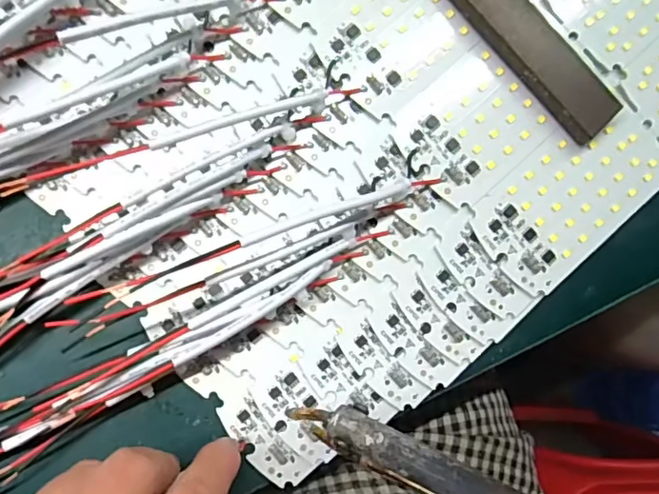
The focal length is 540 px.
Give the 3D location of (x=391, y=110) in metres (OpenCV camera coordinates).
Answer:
(0.026, -0.056, 0.233)

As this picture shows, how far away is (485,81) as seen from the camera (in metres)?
0.238

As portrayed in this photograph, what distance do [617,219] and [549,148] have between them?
4.3 centimetres

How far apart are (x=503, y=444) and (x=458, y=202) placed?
204mm

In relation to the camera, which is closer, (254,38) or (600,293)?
(254,38)

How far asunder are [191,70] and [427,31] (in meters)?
0.100

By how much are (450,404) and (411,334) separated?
5.69 inches

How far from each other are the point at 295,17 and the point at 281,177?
2.59 inches

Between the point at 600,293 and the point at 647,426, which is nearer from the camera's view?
the point at 600,293

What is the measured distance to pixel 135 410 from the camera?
0.217m

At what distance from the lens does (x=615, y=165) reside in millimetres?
241

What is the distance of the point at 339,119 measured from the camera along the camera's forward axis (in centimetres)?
23.3

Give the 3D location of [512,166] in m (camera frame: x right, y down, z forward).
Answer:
(0.078, -0.033, 0.235)

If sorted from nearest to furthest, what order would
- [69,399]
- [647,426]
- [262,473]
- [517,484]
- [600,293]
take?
[69,399] → [262,473] → [600,293] → [517,484] → [647,426]

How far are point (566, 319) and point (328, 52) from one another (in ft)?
0.543

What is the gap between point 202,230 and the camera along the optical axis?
0.230 metres

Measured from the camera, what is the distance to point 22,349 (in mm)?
216

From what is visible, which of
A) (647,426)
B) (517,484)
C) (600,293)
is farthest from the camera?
(647,426)

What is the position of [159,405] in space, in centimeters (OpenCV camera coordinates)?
(-7.1, 6.7, 21.9)

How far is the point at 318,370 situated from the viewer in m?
0.229

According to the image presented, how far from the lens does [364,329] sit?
0.761ft

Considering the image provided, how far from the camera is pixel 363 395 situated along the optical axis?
230 mm

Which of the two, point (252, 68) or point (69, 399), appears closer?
point (69, 399)
